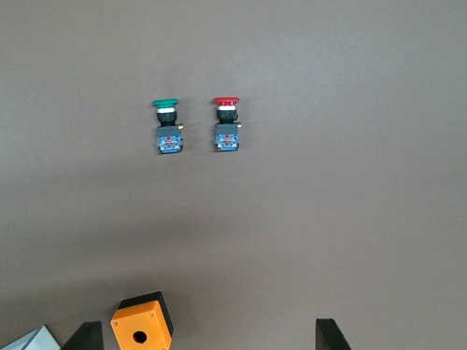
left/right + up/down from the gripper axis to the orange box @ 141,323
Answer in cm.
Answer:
left: 12.8, down: 18.4
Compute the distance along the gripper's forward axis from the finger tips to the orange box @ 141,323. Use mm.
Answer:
375
